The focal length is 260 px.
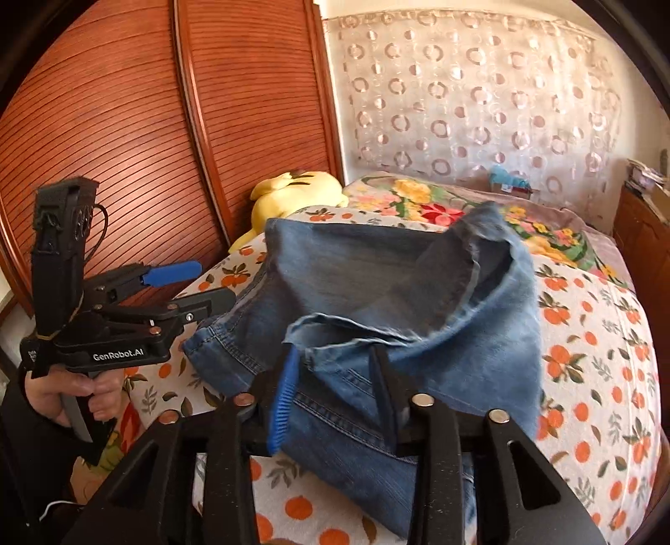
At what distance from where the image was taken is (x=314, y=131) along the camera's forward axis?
3.554ft

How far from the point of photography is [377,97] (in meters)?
1.597

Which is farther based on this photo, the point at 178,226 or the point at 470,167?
the point at 470,167

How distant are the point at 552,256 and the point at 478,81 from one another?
1333mm

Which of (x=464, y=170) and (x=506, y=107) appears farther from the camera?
(x=464, y=170)

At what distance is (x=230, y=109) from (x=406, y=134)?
1.436 metres

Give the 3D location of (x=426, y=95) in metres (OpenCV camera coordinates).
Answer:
(0.648, -1.325, 1.411)

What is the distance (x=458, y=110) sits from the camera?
53.47 inches

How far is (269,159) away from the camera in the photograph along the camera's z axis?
3.042 ft

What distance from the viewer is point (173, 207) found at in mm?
695

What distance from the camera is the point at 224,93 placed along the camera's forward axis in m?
0.656

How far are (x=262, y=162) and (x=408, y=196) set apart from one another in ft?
2.093

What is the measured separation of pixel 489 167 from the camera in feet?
4.890

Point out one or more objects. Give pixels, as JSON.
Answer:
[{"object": "leg hem", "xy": [335, 331]}]

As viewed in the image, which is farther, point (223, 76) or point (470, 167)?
point (470, 167)

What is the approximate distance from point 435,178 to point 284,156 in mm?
1287

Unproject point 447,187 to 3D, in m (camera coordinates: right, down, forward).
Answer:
(0.564, -0.486, 1.168)

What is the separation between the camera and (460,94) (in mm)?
1275
